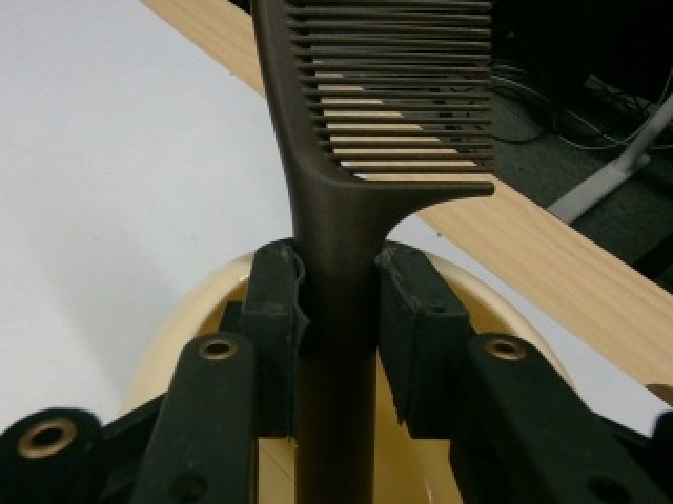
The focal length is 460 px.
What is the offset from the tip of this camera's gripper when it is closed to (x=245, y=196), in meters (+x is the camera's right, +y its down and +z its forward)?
(-0.052, -0.038, 0.147)

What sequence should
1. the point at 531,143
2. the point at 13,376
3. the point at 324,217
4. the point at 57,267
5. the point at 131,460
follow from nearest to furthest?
the point at 131,460, the point at 324,217, the point at 13,376, the point at 57,267, the point at 531,143

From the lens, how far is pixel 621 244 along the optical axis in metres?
1.255

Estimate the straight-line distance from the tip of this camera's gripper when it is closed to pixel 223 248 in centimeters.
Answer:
13.4

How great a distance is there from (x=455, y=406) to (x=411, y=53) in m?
0.070

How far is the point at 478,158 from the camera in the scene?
0.326ft

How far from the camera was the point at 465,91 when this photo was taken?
0.325 ft

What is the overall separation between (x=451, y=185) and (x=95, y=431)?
76 millimetres

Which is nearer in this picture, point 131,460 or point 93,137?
point 131,460

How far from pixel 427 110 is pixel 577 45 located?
151.0 cm

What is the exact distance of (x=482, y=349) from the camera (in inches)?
2.85

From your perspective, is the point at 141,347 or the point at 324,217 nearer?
the point at 324,217

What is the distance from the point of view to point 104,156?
0.263 meters

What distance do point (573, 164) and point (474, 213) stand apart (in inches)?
52.84

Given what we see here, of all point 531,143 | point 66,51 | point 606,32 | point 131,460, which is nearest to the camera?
point 131,460

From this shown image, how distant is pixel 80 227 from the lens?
0.228 meters

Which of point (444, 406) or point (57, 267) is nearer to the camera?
point (444, 406)

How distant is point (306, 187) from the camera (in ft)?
0.305

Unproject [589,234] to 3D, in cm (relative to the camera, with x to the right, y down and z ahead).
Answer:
(66.5, -4.7, 126.1)

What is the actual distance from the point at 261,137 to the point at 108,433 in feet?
0.834

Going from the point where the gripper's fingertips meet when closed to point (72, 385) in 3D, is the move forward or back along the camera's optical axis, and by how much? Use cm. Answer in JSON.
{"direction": "forward", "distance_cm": 6.5}

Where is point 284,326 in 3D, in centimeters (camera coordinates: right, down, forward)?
(-0.9, 1.2, 7.4)

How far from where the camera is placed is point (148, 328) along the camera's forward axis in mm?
199

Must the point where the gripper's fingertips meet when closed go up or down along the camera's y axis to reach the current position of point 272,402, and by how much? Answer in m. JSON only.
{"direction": "down", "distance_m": 0.019}

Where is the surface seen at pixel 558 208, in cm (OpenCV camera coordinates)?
(58.5, -11.4, 126.2)

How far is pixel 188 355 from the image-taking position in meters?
0.068
